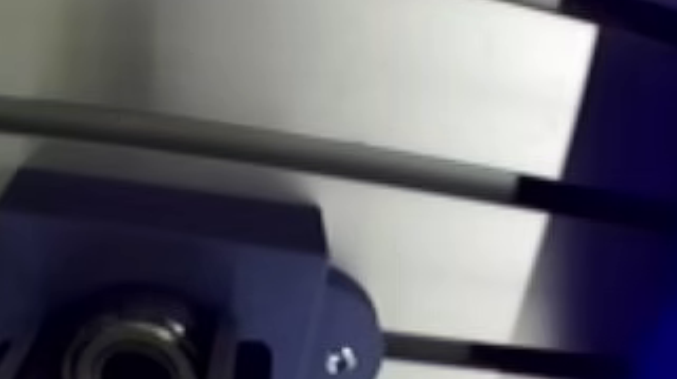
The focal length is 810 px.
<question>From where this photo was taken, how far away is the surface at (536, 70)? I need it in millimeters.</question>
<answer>187</answer>
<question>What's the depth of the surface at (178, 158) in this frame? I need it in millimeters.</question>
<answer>189</answer>
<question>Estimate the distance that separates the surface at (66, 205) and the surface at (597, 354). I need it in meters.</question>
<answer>0.158</answer>
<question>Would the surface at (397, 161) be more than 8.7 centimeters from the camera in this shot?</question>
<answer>yes</answer>
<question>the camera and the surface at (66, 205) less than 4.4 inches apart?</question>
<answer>no</answer>
